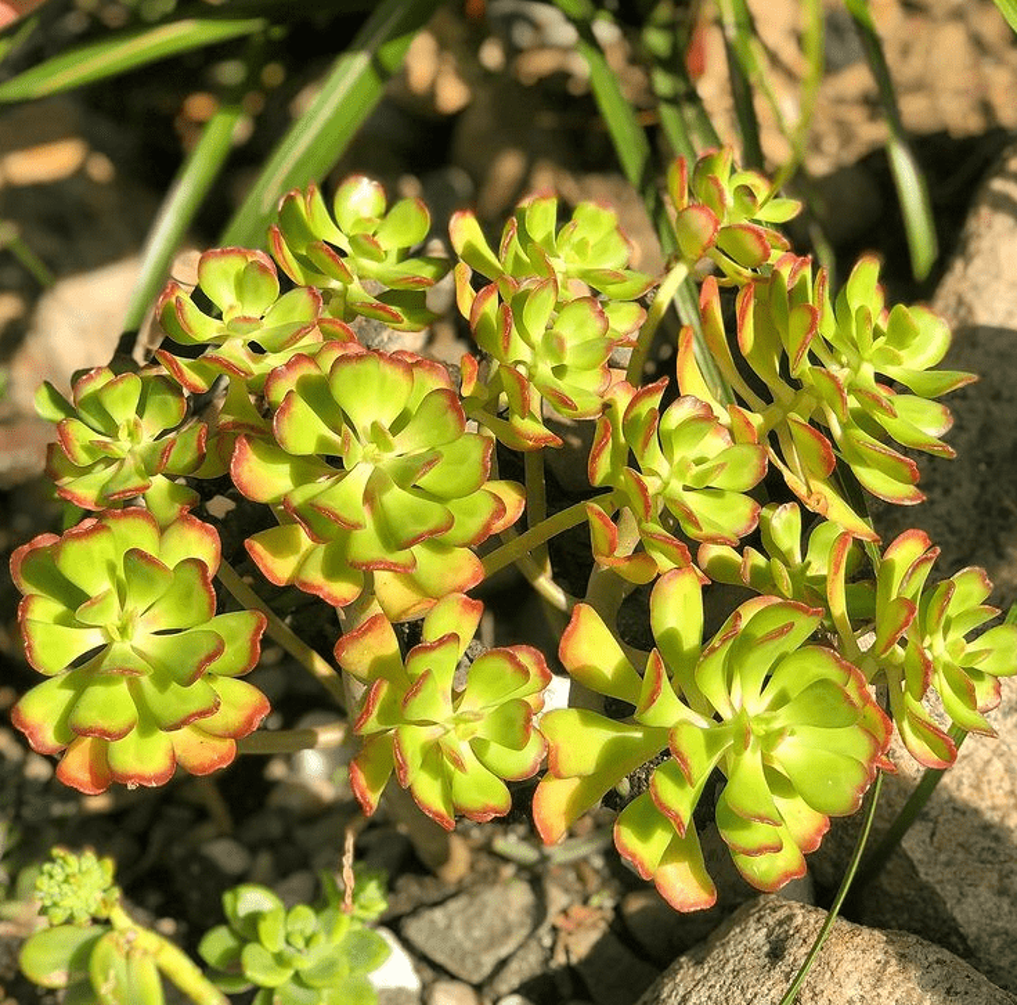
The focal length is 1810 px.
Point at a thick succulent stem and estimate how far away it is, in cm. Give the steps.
Position in the image: (284, 634)
Endpoints: (219, 566), (345, 706)
Size in pixels = √((345 − 219)² + (706 − 566)²) = 188 px
True size ≈ 4.5 cm
Distance from the camera = focal length × true size ÷ size in pixels = 1810 × 4.5 ÷ 188 = 43.3 cm
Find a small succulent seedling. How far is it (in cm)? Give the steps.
Position in the image: (446, 713)
Endpoints: (382, 616), (498, 816)
Size in pixels = √((498 − 382)² + (816 − 616)²) = 231 px
True size ≈ 4.8 cm
Distance from the camera = focal length × true size ÷ size in pixels = 1810 × 4.8 ÷ 231 = 37.6 cm
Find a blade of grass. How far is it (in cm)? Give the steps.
Position in the image: (190, 190)
Endpoints: (126, 328), (262, 35)
Size in pixels = √((262 − 126)² + (328 − 35)²) = 323 px
True size ≈ 10.2 cm
Distance from the camera = focal length × true size ÷ size in pixels = 1810 × 10.2 ÷ 323 = 57.2 cm
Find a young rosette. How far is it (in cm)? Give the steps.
Position in the image: (706, 728)
Endpoints: (548, 745), (889, 734)
Size in pixels = √((889 − 548)² + (745 − 734)²) = 341 px
True size ≈ 7.1 cm
Distance from the camera = focal length × true size ÷ size in pixels = 1810 × 7.1 ÷ 341 = 37.7 cm
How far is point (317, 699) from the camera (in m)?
0.570
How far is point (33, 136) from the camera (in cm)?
69.6
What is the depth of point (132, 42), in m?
0.571
